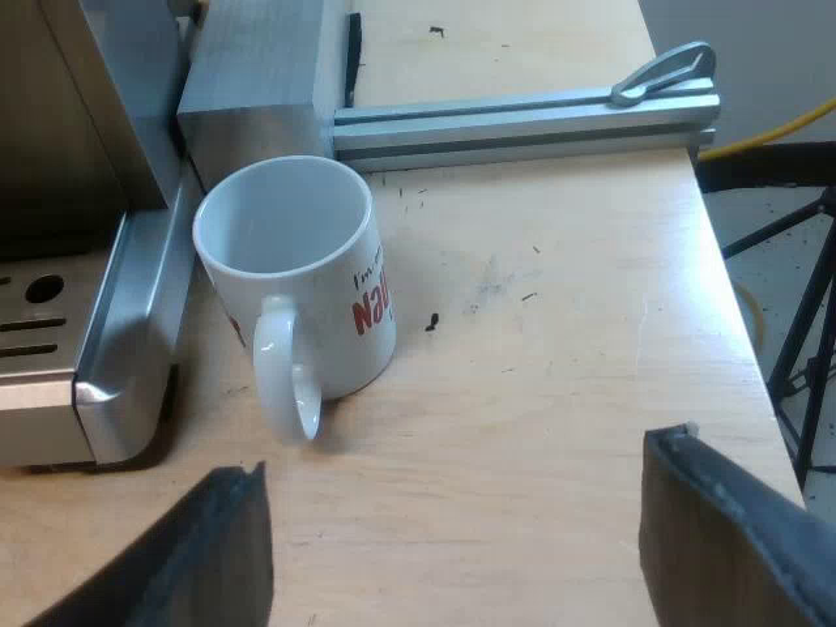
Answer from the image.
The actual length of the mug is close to 12 centimeters.
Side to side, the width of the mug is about 8 centimeters.
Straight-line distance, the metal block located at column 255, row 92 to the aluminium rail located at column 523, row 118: 16 centimeters.
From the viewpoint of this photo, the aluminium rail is 50 centimeters away.
